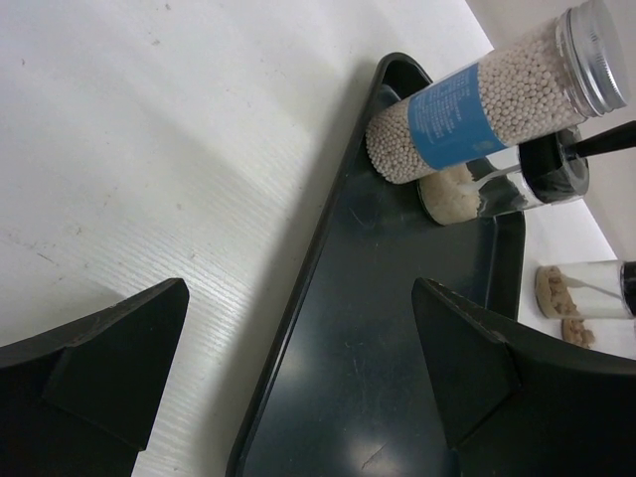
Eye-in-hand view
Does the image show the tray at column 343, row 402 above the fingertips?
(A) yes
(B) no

B

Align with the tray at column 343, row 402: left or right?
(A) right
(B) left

A

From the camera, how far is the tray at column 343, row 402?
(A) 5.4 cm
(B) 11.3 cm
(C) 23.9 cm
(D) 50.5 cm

C

